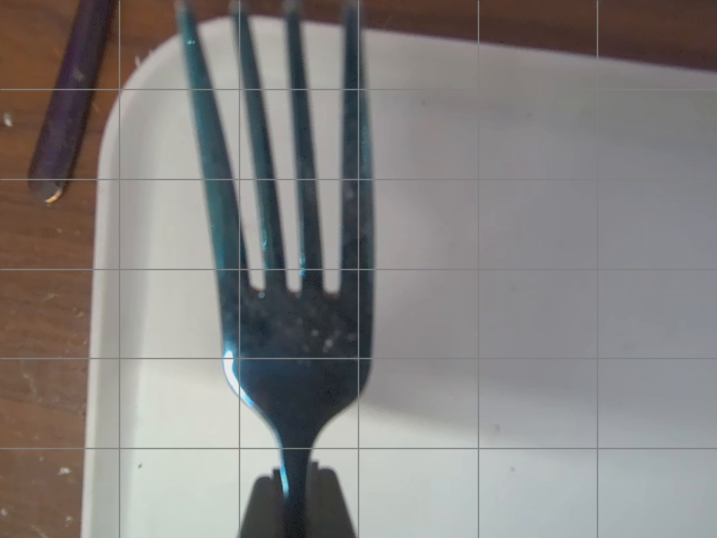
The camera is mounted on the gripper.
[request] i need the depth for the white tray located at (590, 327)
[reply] 4.8 inches
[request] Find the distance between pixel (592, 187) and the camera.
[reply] 4.5 inches
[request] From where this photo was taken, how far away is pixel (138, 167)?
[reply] 4.2 inches
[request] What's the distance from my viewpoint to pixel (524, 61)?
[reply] 4.1 inches
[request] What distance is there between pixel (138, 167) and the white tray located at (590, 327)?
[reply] 4.6 inches
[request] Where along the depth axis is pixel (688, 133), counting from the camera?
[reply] 4.4 inches
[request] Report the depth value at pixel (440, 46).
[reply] 4.1 inches
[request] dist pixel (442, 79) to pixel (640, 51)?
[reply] 1.6 inches
